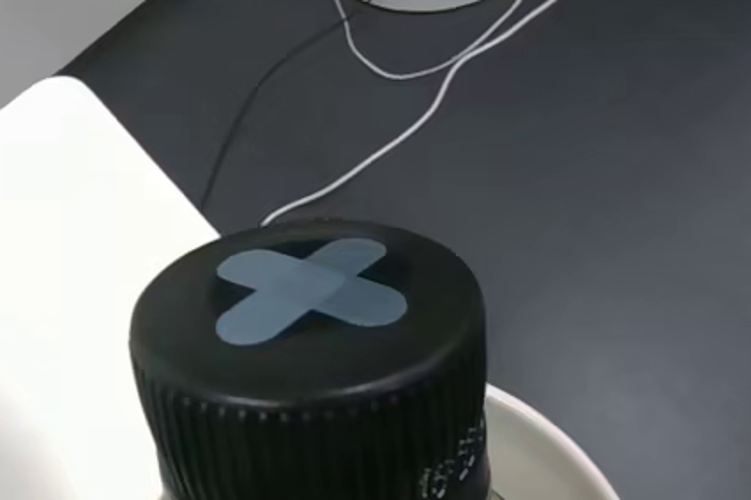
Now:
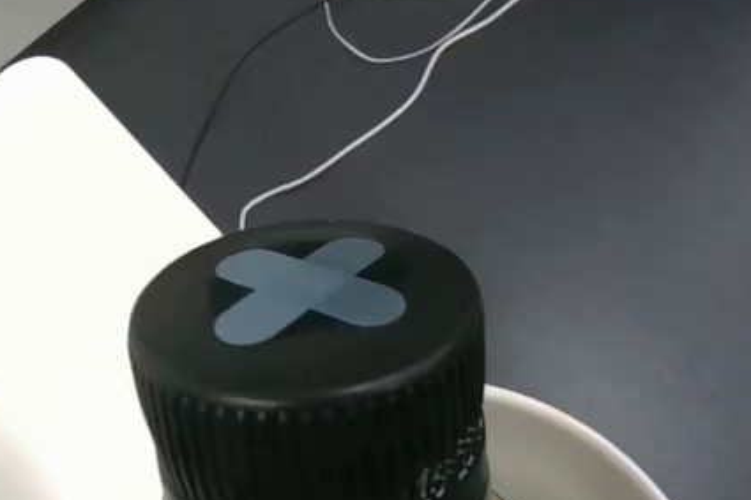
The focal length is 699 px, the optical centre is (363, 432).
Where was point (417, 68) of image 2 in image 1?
[434, 83]
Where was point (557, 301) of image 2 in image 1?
[571, 310]
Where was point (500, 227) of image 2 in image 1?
[515, 237]
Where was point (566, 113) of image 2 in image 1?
[581, 126]
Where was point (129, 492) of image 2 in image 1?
[133, 485]
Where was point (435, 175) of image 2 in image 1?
[451, 188]
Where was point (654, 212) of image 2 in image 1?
[669, 222]
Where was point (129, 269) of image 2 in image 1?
[138, 275]
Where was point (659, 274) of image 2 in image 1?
[674, 283]
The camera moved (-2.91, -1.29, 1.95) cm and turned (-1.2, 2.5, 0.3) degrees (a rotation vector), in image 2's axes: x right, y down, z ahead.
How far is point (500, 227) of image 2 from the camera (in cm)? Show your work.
Match in image 1: (515, 237)
Lens distortion: small
With the camera's turn undone = (515, 237) rotated by (1.2, -2.5, -0.3) degrees = (483, 222)
Parallax in x = 483 − 500 = -17 px
Pixels from centre = 483 − 363 = 120 px
Depth = (focal length × move right − pixels from centre × move ahead) / parallax = (699 × (-2.91) − 120 × 1.95) / (-17) = (-2034.09 − 234) / (-17) = -2268.09 / (-17) = 133.4 cm
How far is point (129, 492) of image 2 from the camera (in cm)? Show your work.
Match in image 1: (133, 485)
Lens distortion: small
With the camera's turn undone = (133, 485) rotated by (1.2, -2.5, -0.3) degrees = (99, 472)
Parallax in x = 99 − 129 = -30 px
Pixels from centre = 99 − 363 = -264 px
Depth = (focal length × move right − pixels from centre × move ahead) / parallax = (699 × (-2.91) − (-264) × 1.95) / (-30) = (-2034.09 − (-514.8)) / (-30) = -1519.29 / (-30) = 50.6 cm
